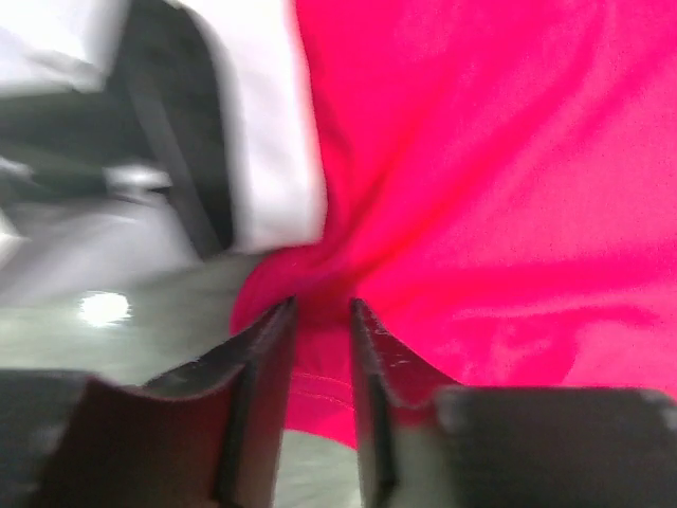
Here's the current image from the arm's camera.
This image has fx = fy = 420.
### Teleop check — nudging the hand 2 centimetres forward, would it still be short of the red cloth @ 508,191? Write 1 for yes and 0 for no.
1

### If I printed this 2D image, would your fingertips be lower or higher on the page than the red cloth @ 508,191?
The fingertips are lower in the 2D image.

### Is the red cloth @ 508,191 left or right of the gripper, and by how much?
Looks like 70 millimetres to the right.

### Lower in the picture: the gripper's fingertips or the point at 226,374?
In the picture, the point at 226,374 appears lower than the gripper's fingertips.

